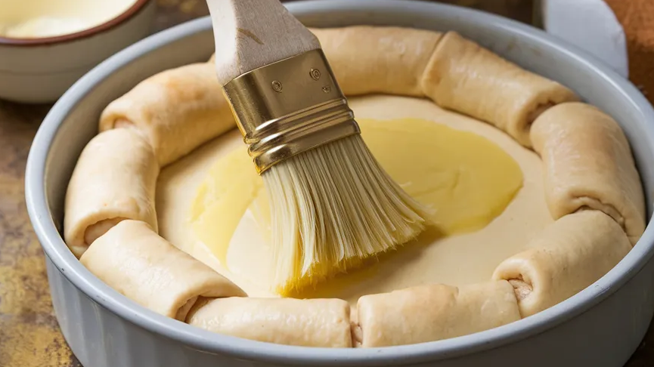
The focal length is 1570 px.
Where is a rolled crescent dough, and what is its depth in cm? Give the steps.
Location: (153, 270)
Endpoints: (91, 245), (243, 295)
Size in the image = √((243 - 91)² + (295 - 245)²) = 160 px
Real size ≈ 6.0 cm
Depth = focal length × real size / size in the image = 1570 × 6.0 / 160 = 58.9 cm
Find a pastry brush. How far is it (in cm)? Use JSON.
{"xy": [299, 133], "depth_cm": 59.8}
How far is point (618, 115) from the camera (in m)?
0.681
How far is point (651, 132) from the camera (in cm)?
65.0
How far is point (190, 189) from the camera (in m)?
0.669
